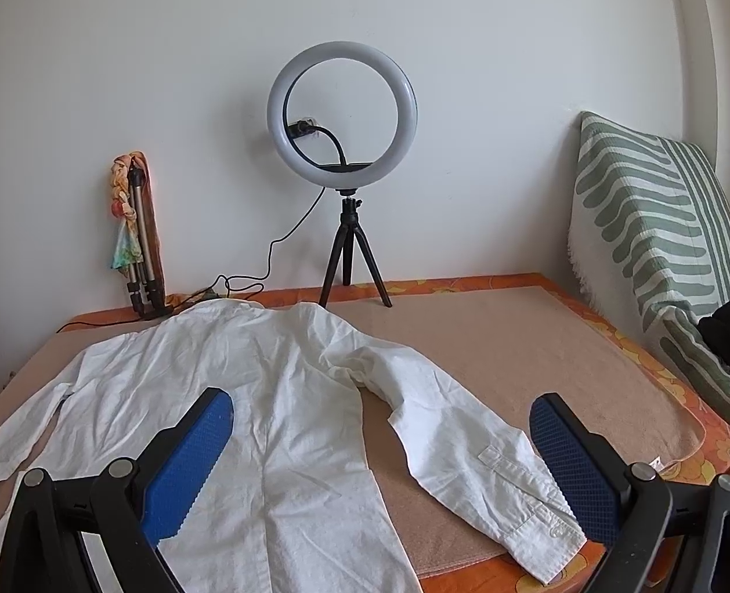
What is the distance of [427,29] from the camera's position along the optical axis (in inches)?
22.04

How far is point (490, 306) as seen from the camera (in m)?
0.652

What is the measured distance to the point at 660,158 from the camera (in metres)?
0.622

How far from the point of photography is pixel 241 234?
69.4 centimetres

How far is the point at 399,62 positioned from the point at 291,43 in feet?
0.697

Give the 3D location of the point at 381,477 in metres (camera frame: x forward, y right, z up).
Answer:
(0.319, 0.015, -0.177)

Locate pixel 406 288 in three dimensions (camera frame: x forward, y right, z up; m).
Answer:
(0.744, 0.086, 0.018)

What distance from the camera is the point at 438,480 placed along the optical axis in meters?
0.310

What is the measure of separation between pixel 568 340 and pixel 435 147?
44.7 centimetres

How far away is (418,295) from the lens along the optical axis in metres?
0.708

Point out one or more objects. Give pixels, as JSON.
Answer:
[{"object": "ring light", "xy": [343, 116]}]

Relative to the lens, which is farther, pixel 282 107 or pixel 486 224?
pixel 486 224

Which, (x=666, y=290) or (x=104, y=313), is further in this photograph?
(x=104, y=313)

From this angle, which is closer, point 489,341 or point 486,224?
point 489,341

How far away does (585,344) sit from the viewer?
510mm

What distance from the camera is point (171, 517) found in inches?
2.59

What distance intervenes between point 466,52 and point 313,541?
2.683 feet

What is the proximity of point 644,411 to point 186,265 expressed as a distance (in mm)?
860
